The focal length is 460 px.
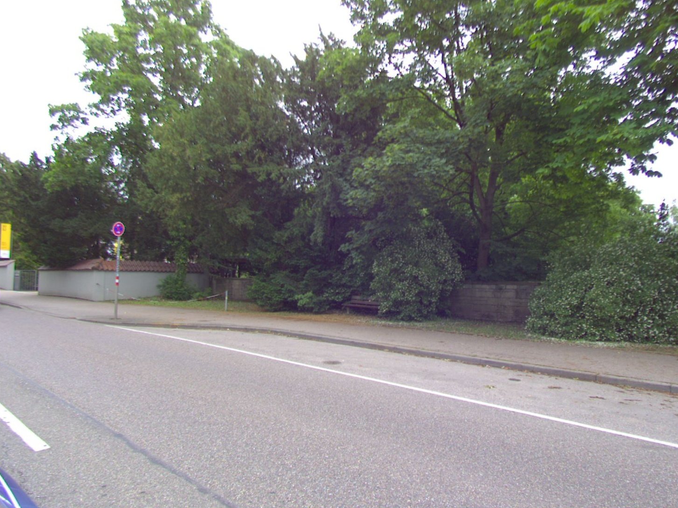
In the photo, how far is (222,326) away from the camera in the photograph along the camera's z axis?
13.4 metres

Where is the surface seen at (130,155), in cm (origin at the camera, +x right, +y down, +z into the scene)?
(-1065, -491, 2478)

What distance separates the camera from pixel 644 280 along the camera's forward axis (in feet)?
32.6

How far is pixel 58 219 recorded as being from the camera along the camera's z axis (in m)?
25.0

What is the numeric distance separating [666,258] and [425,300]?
767 cm

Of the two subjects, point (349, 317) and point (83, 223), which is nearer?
point (349, 317)

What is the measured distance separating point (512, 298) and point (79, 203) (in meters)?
22.8

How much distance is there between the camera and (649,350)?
9046 mm

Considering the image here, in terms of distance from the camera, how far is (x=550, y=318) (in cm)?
1097

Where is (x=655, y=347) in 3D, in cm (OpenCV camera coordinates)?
(686, 196, 957)

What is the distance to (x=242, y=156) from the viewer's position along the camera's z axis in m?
16.3

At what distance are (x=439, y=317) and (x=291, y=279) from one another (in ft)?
19.2

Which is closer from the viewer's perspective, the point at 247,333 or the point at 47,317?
the point at 247,333

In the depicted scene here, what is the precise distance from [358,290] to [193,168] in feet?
22.6

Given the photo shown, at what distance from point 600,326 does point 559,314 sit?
36.1 inches

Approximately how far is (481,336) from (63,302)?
20481 mm

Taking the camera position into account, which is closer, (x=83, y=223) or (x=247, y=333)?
(x=247, y=333)

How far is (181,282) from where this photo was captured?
83.0ft

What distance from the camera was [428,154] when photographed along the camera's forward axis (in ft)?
35.3

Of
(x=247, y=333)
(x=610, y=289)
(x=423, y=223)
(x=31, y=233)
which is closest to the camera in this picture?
(x=610, y=289)

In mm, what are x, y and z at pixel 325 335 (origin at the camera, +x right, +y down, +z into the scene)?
(-321, 1968, 11568)

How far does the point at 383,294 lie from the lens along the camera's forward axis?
14.3 meters

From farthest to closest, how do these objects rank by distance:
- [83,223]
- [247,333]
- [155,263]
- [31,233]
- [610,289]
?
1. [31,233]
2. [155,263]
3. [83,223]
4. [247,333]
5. [610,289]
